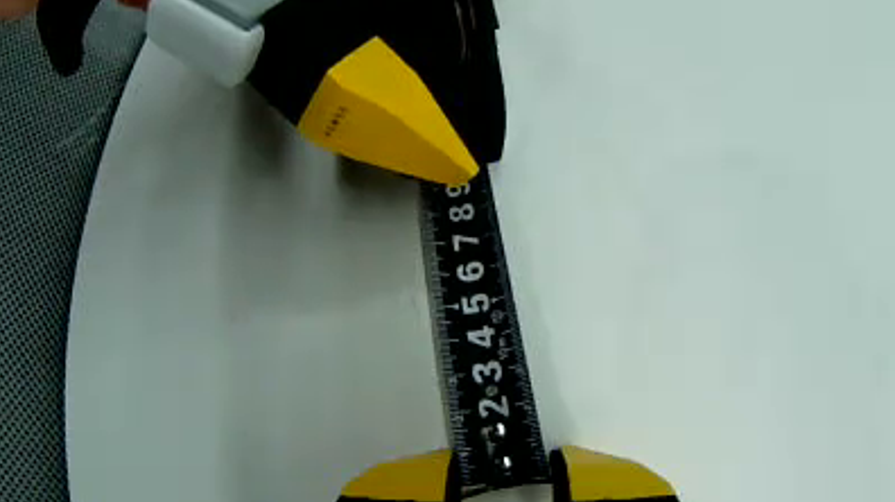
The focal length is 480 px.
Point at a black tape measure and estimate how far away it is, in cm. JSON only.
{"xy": [500, 453], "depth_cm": 11.0}
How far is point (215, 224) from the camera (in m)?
0.165
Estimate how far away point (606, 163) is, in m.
0.160
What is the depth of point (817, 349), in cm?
12.6
